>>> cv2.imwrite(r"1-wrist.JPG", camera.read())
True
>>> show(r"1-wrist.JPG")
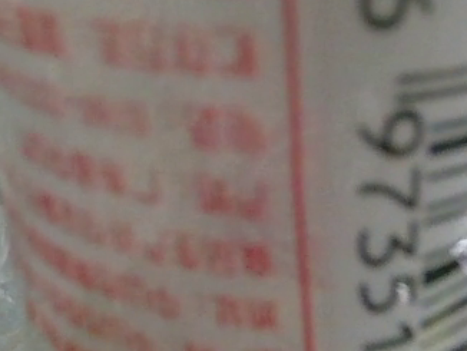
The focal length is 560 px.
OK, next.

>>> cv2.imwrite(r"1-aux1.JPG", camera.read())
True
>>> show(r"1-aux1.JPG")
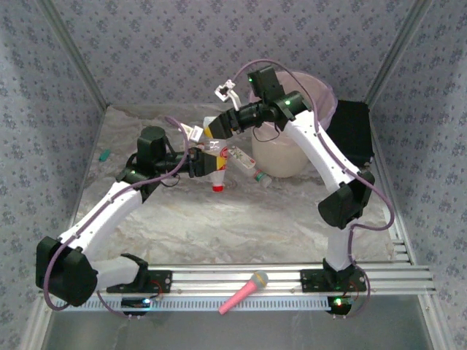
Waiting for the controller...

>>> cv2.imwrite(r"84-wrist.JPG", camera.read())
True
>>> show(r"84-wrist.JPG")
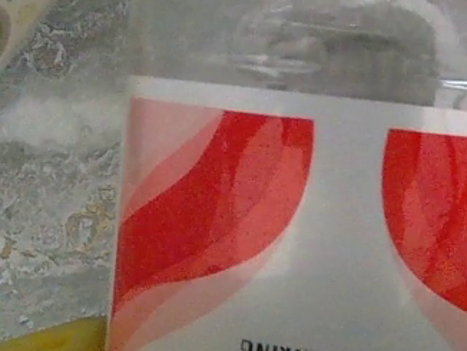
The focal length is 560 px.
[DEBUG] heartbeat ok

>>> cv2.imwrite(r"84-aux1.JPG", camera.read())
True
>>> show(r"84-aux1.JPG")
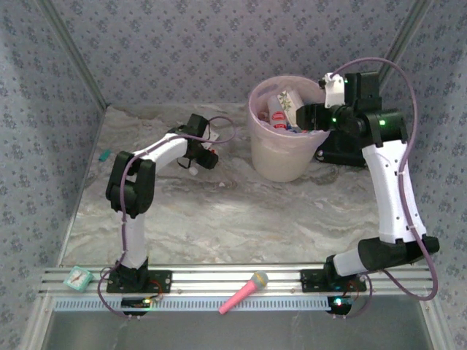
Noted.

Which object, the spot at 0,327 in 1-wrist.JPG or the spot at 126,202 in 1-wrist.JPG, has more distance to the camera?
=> the spot at 0,327 in 1-wrist.JPG
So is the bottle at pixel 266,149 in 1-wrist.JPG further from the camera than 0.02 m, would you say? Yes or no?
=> yes
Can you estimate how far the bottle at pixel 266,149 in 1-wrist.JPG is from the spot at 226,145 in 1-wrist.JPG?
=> 0.003 m
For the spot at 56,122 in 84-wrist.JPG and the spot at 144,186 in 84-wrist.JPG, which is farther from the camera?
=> the spot at 56,122 in 84-wrist.JPG
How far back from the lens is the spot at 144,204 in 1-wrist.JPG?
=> 0.051 m
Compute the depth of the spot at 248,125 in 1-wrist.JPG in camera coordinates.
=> 0.046 m
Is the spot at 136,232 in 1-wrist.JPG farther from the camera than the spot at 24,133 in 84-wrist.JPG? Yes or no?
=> no
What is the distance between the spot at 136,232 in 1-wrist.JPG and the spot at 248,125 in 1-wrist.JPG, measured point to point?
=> 0.015 m
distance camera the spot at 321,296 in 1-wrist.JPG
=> 0.048 m
